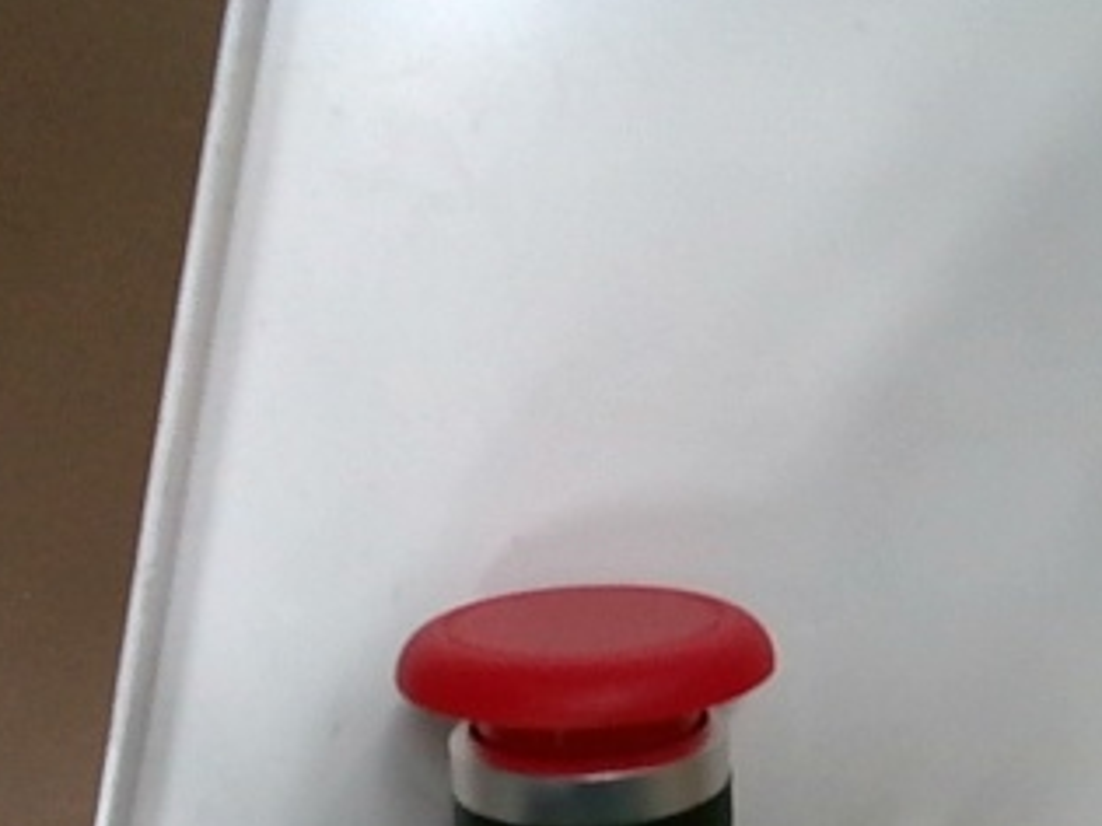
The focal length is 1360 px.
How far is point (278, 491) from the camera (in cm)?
15.5
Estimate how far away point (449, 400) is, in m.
0.155
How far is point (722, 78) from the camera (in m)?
0.151
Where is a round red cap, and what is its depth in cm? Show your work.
Location: (599, 663)
Edge pixels: (397, 670), (771, 670)
Apparent size = 771 - 397 = 374 px
Actual size ≈ 3.9 cm
Distance = focal length · actual size / apparent size = 1360 · 3.9 / 374 = 14.2 cm
